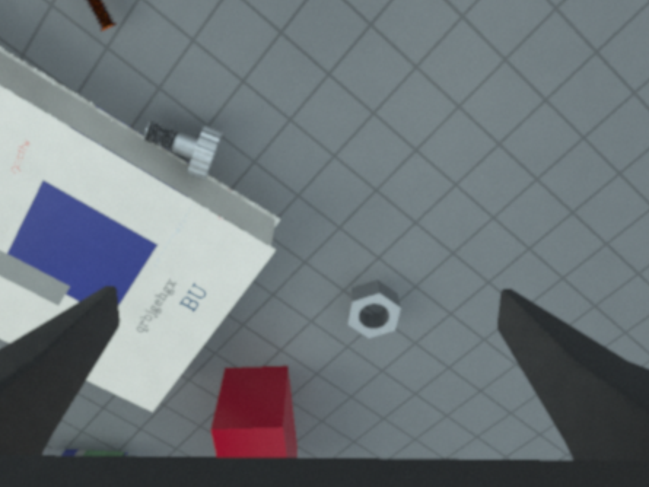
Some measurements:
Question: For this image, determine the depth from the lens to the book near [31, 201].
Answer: about 10.1in

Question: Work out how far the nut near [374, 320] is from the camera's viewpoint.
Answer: about 12.6in

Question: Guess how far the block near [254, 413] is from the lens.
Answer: about 12.3in

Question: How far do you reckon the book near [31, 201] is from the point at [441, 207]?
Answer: about 7.6in

